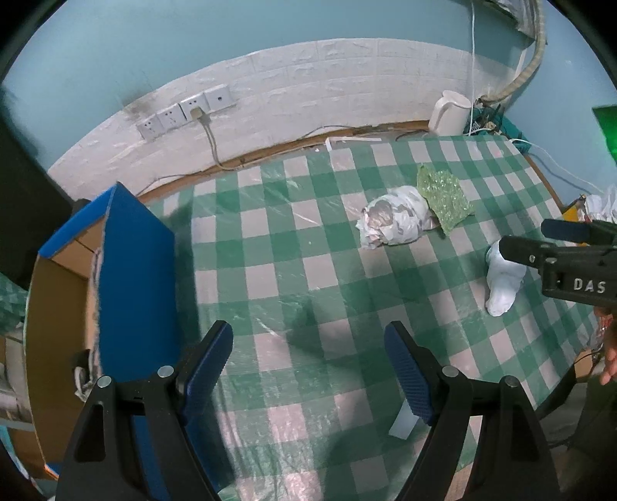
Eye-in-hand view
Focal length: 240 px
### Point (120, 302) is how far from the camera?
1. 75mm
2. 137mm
2

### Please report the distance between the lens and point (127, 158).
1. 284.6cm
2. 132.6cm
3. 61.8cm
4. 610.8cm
3

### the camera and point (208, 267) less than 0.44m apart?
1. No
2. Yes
2

